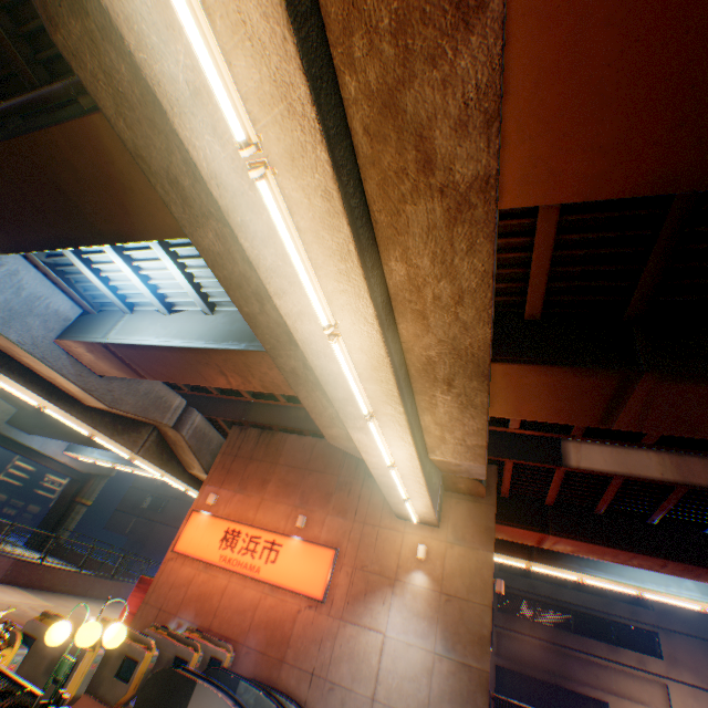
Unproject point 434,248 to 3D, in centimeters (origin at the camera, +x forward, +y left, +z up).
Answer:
(442, -100, 132)

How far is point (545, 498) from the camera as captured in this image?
48.5 feet

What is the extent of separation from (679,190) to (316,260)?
4.17 metres

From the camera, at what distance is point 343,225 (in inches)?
149

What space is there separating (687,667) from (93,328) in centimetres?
4220

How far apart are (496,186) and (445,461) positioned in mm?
7730

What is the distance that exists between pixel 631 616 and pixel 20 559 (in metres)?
40.1

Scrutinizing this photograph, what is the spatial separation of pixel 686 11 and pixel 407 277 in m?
3.34

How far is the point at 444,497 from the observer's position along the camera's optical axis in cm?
1301

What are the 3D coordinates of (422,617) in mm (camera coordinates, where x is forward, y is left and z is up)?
(10945, -2104, -8158)

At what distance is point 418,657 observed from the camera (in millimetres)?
10375

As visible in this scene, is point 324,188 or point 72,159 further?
point 72,159

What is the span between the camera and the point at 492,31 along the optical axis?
2764 millimetres

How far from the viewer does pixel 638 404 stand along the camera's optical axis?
689 centimetres

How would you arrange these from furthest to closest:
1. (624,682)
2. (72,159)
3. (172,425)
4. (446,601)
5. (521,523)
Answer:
(624,682)
(172,425)
(521,523)
(446,601)
(72,159)

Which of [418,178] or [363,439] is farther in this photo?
[363,439]

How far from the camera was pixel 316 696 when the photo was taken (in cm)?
1041

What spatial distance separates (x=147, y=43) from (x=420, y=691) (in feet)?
47.1

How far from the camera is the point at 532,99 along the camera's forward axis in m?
3.68

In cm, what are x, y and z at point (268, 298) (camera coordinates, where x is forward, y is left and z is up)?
(606, 147, 96)

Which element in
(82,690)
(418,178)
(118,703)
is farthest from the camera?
(118,703)

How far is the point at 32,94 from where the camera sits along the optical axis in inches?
251

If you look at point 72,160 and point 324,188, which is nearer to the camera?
point 324,188
